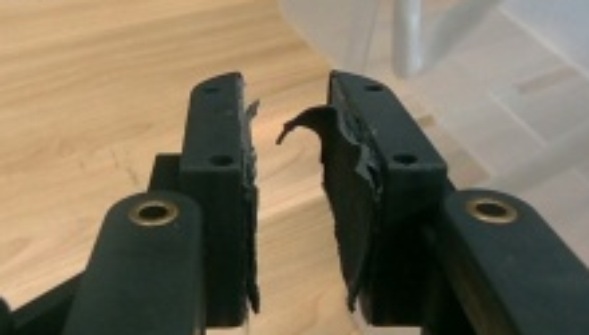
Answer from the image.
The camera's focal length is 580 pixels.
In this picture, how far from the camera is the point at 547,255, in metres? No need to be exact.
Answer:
0.07 m
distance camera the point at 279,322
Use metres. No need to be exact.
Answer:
0.31 m
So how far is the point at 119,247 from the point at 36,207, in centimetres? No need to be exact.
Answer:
29 cm
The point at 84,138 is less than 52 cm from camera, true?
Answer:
yep
